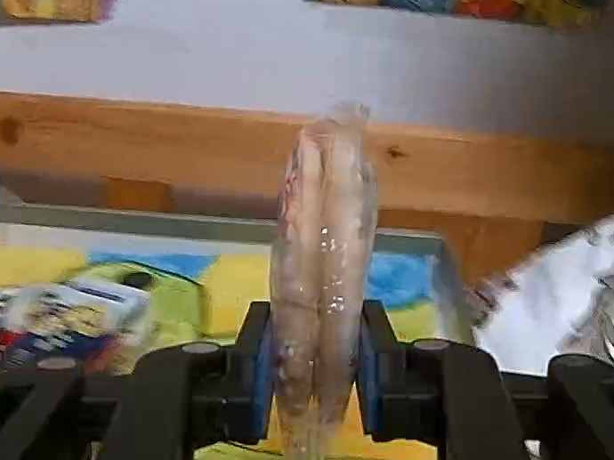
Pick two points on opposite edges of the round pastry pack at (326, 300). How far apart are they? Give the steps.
True size ~ 1.8 cm
Opposite edges: (271, 292), (361, 306)
Size in the image = sqrt((361 - 271)**2 + (306 - 292)**2) = 91 px
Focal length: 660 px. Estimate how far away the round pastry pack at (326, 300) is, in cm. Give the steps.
Depth = focal length * true size / size in the image = 660 * 1.8 / 91 = 13.1 cm
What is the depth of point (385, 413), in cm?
9.3
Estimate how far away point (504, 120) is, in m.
0.488
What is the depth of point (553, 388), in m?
0.086
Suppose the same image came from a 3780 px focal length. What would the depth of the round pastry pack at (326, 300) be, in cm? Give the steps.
Depth = focal length * true size / size in the image = 3780 * 1.8 / 91 = 74.8 cm
